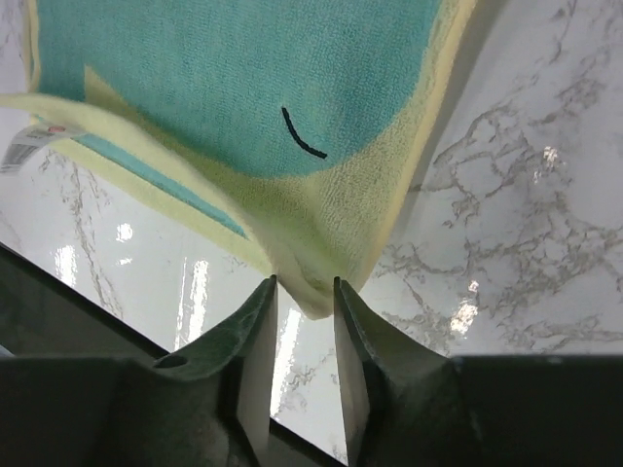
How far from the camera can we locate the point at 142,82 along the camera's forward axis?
20.0 cm

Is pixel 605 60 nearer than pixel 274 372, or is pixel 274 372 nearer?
pixel 605 60

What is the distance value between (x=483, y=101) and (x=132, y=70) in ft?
0.570

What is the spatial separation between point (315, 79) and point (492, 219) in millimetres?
91

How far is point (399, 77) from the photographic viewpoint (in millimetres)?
144

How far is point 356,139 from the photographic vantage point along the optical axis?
157 mm

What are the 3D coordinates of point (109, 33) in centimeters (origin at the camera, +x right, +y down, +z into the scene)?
(-10.7, -10.7, 20.1)

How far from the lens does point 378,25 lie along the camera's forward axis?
0.461ft

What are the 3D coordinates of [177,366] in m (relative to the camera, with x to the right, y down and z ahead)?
(-0.024, 0.024, 0.069)

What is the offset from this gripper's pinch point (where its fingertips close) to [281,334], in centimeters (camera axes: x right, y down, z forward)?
(-1.4, 3.7, 7.3)

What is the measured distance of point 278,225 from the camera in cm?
18.7

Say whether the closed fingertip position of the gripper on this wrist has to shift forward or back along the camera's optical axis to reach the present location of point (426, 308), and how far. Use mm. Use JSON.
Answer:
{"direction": "forward", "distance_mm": 28}

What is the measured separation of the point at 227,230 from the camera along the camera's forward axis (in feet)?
0.689

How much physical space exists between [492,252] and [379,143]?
2.55 inches

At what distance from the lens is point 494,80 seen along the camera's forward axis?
0.453ft

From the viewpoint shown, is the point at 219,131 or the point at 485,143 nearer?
the point at 485,143

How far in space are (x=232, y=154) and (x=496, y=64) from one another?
11.9cm

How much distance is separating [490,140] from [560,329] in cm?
8.2

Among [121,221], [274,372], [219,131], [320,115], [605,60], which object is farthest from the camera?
[121,221]

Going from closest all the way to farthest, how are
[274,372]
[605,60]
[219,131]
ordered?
[605,60], [219,131], [274,372]

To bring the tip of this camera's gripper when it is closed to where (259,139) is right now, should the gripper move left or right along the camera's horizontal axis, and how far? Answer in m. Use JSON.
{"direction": "left", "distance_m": 0.021}

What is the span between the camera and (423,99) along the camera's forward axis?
142 mm

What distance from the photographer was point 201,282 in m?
0.239

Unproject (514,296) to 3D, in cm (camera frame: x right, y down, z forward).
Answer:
(8.6, 2.6, 15.8)

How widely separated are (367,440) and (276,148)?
0.131 meters

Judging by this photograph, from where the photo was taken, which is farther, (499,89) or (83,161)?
(83,161)

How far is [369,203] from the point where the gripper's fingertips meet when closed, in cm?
4.7
